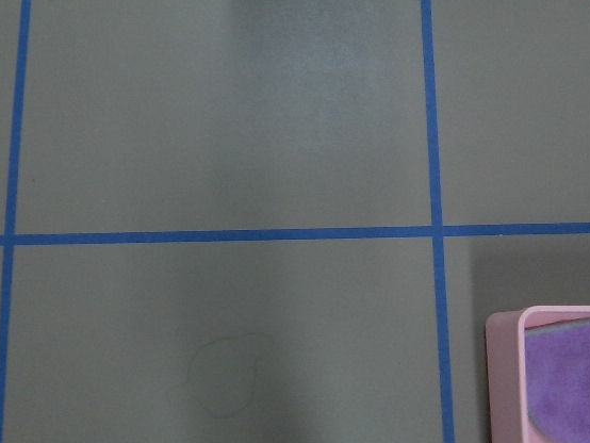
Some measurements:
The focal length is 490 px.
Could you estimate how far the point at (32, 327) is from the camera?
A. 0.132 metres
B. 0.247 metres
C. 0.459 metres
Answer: C
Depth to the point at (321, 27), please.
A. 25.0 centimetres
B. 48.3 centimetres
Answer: B
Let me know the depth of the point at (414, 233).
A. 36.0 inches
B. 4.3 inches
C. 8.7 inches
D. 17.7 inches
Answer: D
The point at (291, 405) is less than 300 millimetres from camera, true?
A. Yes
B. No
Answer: B
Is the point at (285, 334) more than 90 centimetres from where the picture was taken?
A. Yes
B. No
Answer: B
